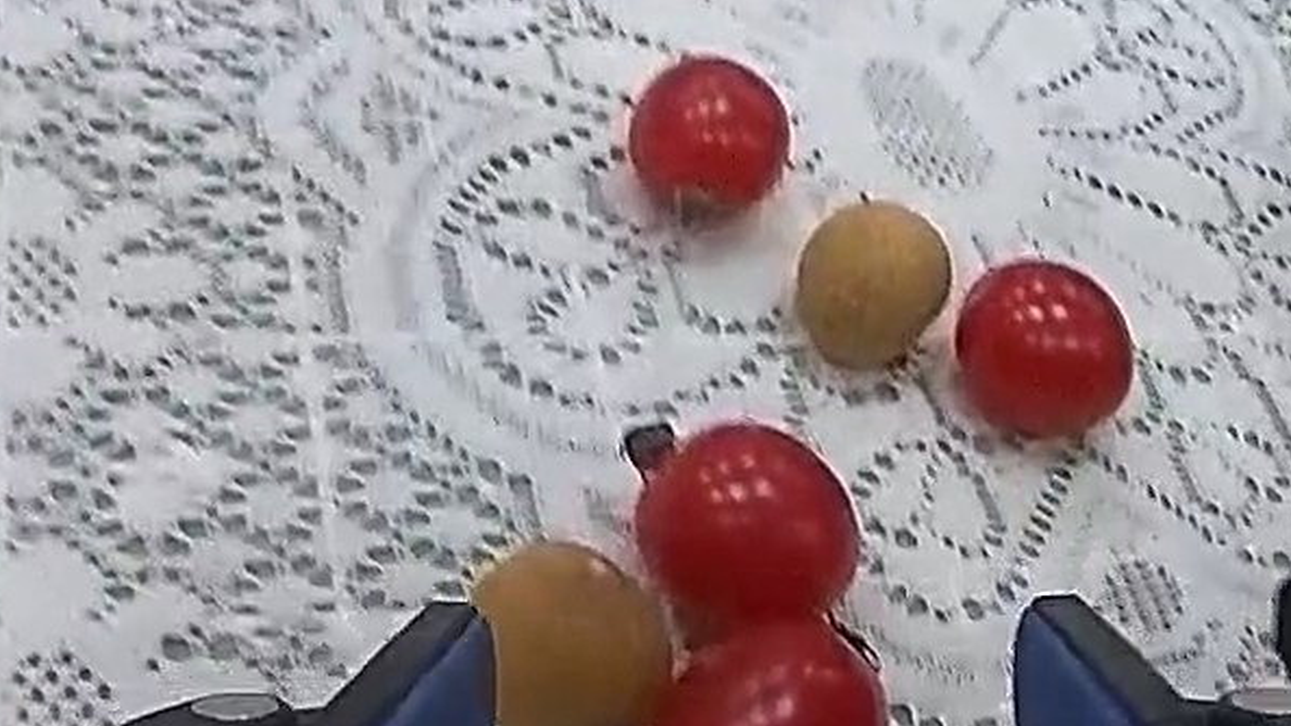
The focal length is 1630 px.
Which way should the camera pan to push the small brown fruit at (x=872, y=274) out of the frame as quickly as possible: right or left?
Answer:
Left
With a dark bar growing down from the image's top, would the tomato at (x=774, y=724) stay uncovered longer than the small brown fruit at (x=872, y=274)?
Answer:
Yes
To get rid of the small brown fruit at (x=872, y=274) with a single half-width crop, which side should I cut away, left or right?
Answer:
Right
